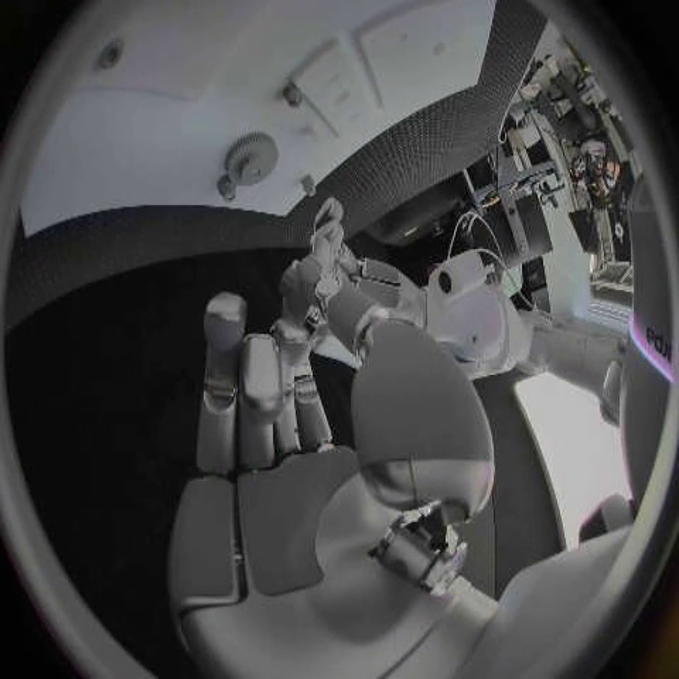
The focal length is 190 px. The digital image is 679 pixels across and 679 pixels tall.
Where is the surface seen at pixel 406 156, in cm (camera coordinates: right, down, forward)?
(15.1, -30.5, 31.2)

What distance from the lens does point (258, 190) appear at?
0.757 ft

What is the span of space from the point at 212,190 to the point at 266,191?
86mm

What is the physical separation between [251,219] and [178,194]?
0.154 metres

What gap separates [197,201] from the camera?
0.582 ft

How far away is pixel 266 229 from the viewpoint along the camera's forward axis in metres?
0.358

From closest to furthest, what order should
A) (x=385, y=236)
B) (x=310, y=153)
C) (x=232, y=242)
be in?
(x=310, y=153), (x=232, y=242), (x=385, y=236)

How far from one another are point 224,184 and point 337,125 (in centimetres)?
14.8

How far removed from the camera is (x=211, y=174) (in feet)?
0.515

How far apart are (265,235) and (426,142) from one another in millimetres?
372

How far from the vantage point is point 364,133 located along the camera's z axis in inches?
8.37

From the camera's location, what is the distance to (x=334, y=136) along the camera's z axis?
200mm

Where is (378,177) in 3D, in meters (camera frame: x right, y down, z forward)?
(0.099, -0.289, 0.362)

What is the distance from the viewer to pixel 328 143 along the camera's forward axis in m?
0.209

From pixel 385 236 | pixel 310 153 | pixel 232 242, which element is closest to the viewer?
pixel 310 153

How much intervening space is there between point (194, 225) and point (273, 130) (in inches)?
6.20

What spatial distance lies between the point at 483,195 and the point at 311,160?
119.4 centimetres

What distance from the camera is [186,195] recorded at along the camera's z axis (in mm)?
158

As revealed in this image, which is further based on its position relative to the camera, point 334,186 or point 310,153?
point 334,186

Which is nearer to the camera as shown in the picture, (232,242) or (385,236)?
(232,242)

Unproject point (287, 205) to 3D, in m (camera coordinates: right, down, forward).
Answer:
(-0.083, -0.194, 0.310)

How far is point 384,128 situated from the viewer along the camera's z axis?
211 millimetres
